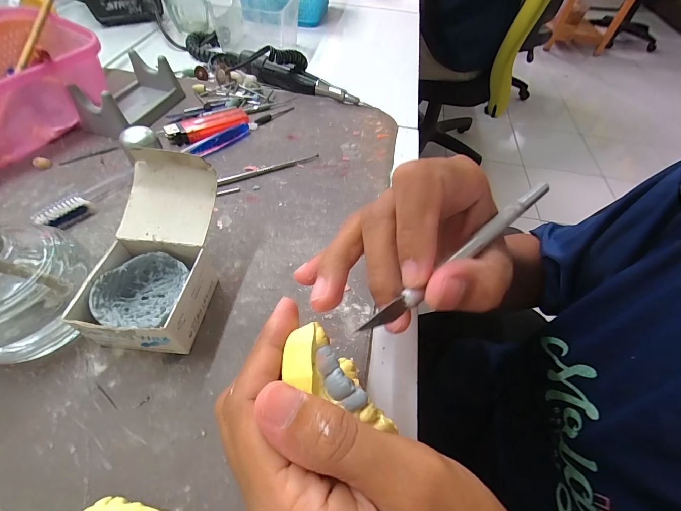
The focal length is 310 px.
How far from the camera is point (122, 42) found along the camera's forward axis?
1.603 ft

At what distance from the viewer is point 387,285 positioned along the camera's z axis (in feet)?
0.416

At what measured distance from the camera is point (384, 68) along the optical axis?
2.587 ft

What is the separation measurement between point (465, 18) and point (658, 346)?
3.847ft

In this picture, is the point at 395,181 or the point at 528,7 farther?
the point at 528,7

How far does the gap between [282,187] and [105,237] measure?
5.48 inches

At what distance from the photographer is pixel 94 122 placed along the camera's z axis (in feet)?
0.966

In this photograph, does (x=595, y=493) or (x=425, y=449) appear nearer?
(x=425, y=449)

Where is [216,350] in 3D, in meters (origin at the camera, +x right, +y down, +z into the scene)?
(-0.075, 0.057, 0.187)

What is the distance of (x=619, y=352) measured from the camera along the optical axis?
228 mm

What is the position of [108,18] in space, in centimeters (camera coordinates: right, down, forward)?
(-34.5, -35.1, 46.2)

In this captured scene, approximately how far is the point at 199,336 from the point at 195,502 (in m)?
0.083

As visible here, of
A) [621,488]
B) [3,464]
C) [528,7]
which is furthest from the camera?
[528,7]

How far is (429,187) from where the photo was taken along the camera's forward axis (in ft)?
0.394

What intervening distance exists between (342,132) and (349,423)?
0.294 meters

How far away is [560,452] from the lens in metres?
0.249

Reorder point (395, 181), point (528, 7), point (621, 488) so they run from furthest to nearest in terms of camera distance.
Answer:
1. point (528, 7)
2. point (621, 488)
3. point (395, 181)

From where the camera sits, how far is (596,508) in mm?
205

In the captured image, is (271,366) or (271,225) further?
(271,225)

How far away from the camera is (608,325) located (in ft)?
0.796

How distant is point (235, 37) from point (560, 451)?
24.40 inches

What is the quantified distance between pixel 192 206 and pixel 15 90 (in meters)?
0.199

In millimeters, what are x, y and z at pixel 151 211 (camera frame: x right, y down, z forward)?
(-119, -27, 195)
